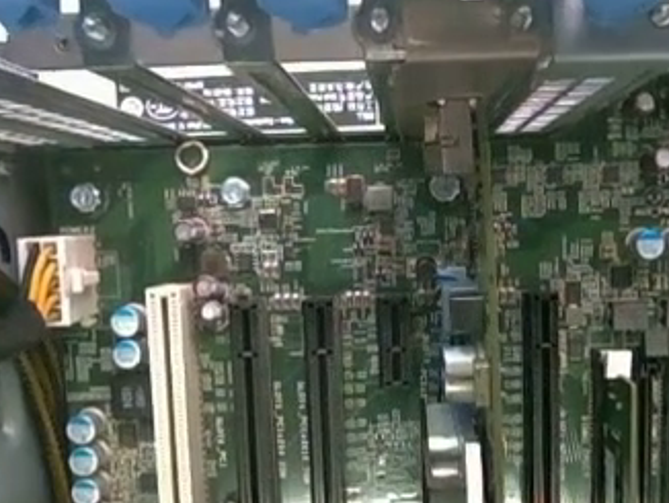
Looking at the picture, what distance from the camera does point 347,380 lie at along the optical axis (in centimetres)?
23.0

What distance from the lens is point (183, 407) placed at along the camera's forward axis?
22.3 cm

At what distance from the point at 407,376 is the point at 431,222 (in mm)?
44

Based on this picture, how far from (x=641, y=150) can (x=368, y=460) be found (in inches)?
4.61

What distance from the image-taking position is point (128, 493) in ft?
0.776

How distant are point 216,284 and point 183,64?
0.340ft

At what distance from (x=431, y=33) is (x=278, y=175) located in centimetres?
11.8

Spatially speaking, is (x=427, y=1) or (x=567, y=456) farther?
(x=567, y=456)

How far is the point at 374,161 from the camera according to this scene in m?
0.228

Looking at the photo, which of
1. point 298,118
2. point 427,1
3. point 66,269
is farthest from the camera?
point 66,269

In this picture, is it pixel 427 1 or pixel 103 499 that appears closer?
pixel 427 1

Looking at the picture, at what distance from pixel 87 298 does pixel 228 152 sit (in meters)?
0.055

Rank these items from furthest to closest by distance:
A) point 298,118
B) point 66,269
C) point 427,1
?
point 66,269, point 298,118, point 427,1

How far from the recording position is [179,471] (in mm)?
224

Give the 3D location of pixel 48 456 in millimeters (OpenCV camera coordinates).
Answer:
(-81, 59, 237)

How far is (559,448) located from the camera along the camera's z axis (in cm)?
22.2

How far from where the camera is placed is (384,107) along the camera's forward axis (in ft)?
0.575

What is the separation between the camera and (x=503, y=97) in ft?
0.497

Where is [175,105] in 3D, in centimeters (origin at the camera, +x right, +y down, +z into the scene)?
(-3.1, -2.9, 17.0)

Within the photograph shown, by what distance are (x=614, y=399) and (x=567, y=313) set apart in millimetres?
29

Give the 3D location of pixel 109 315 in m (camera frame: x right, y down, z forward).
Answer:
(-0.063, 0.018, 0.235)

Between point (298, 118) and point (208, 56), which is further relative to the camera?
point (298, 118)

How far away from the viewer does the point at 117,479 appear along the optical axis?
236 mm
